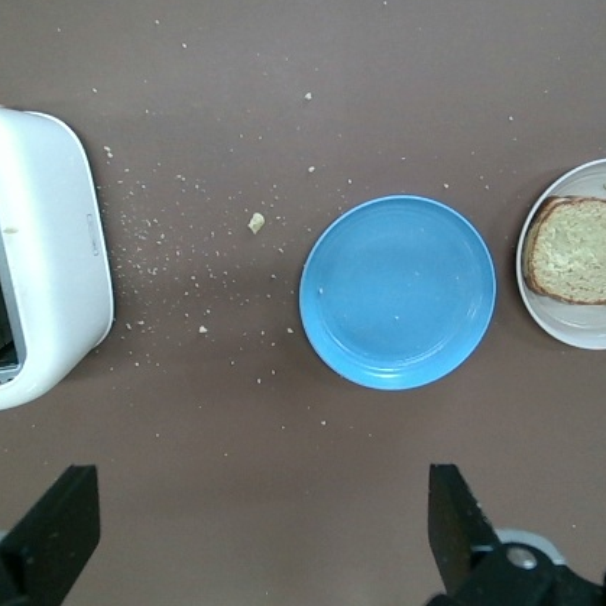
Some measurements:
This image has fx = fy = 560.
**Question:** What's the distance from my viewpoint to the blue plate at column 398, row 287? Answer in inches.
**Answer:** Close to 22.6 in.

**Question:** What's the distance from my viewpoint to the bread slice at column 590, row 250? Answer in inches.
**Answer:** Close to 22.3 in.

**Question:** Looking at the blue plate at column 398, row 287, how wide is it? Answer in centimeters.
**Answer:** About 19.7 cm.

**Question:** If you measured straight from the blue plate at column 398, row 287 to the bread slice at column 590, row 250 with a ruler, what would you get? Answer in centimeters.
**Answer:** About 19.8 cm, straight-line.

